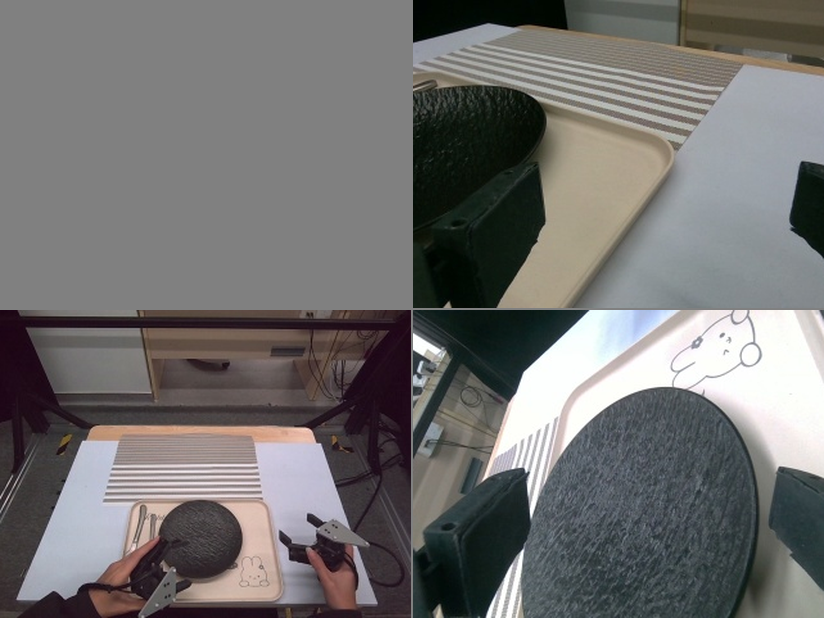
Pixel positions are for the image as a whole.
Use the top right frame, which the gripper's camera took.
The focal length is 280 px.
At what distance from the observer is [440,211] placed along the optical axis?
0.636ft

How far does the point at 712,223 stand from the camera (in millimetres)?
173

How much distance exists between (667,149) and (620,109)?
0.321 feet

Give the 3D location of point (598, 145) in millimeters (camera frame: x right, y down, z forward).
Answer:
(-17, -7, 246)

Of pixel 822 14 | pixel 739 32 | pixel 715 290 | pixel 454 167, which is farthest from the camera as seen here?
pixel 739 32

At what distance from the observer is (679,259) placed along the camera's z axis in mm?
156

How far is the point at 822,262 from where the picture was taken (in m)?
0.14

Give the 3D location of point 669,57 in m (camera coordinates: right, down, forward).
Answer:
(0.077, -0.146, 0.414)

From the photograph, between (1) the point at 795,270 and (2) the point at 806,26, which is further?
(2) the point at 806,26

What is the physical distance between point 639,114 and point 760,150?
0.12 meters

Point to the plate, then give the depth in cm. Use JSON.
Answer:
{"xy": [448, 148], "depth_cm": 25.1}

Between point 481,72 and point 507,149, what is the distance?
0.758ft

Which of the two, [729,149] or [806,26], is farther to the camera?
[806,26]

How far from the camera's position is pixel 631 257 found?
0.526ft

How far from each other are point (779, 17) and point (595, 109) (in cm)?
125.4

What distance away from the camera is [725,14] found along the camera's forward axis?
50.01 inches

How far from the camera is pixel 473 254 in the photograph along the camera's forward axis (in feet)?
0.20

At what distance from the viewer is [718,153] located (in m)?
0.23
